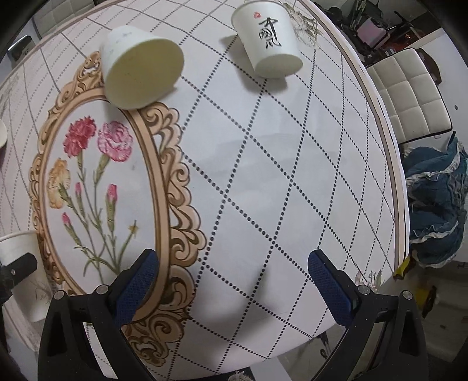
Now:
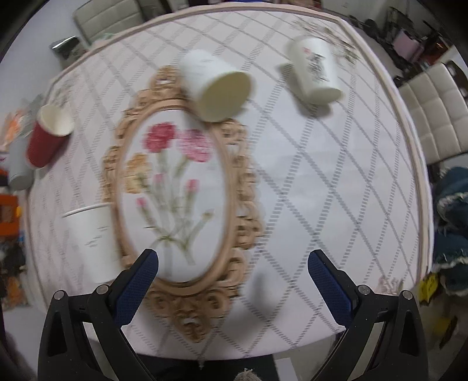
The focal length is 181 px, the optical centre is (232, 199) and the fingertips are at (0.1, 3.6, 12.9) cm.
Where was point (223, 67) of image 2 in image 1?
[141, 37]
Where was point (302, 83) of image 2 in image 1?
[250, 53]
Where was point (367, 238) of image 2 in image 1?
[336, 233]
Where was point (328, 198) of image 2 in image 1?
[287, 192]
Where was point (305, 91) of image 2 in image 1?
[255, 62]
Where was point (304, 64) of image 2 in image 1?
[252, 30]
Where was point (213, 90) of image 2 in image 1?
[124, 67]
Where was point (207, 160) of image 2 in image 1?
[127, 158]
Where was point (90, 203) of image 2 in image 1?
[24, 223]
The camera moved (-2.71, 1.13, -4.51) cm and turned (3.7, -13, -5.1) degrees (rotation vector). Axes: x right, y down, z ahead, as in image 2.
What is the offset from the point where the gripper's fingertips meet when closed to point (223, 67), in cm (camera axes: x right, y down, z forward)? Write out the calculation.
Match in image 1: (141, 37)
Lens distortion: too large to triangulate
Estimated depth ≈ 14.5 cm
Right of the camera ≈ -0.9 cm
Down from the camera ≈ -13.2 cm
From the fingertips = (right, down, depth) - fingertips = (-0.9, -13.2, 14.5) - (0.1, 3.6, 12.9) = (-1.0, -16.8, 1.6) cm
Would the fingertips close on that exact spot? no
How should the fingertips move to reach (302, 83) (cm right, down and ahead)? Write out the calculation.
Match in image 1: (250, 53)
Lens distortion: too large to triangulate
Estimated depth ≈ 18.8 cm
Right of the camera ≈ 9.1 cm
Down from the camera ≈ -15.2 cm
From the fingertips = (right, down, depth) - fingertips = (9.1, -15.2, 18.8) - (0.1, 3.6, 12.9) = (9.0, -18.8, 5.9) cm
Would the fingertips close on that exact spot? no
